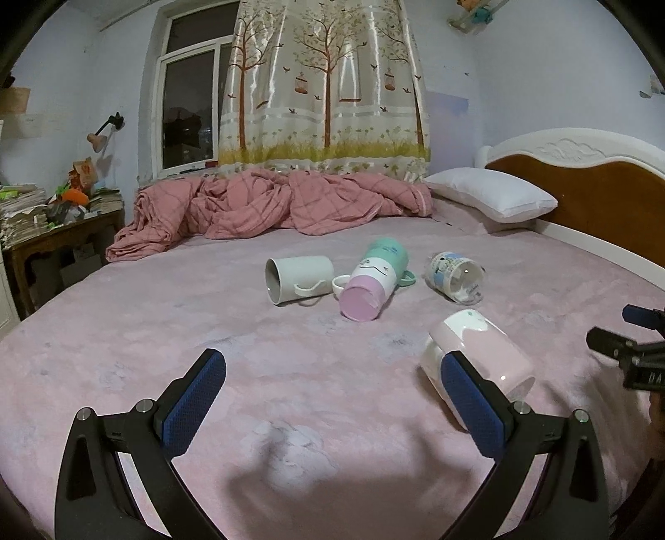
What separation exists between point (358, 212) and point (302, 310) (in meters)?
0.806

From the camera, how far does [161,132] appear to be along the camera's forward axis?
127.7 centimetres

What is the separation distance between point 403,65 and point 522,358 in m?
1.604

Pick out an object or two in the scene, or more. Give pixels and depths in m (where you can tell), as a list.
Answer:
- cluttered wooden side table [54, 224]
- white pillow [491, 193]: 0.840 m
- crumpled pink quilt [266, 208]: 1.029 m
- clear glass cup [455, 276]
- white mug [297, 278]: 0.430 m
- wooden headboard [590, 191]

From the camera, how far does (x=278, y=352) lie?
1.017ft

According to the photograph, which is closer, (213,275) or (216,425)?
(216,425)

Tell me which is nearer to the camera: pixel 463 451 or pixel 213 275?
pixel 463 451

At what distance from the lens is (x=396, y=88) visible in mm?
1116

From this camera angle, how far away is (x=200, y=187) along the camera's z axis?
1051 mm

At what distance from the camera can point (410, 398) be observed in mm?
223

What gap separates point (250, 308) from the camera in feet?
1.432

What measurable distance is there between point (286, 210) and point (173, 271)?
23.29 inches

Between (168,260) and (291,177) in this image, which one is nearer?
(168,260)

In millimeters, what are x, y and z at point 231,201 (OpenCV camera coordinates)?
(-443, -336, 1038)

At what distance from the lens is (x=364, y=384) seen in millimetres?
250

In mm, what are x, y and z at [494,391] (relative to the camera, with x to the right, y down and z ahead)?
(58, 41, 71)

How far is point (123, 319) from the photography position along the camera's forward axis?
382 mm

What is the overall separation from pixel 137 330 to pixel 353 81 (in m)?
1.493
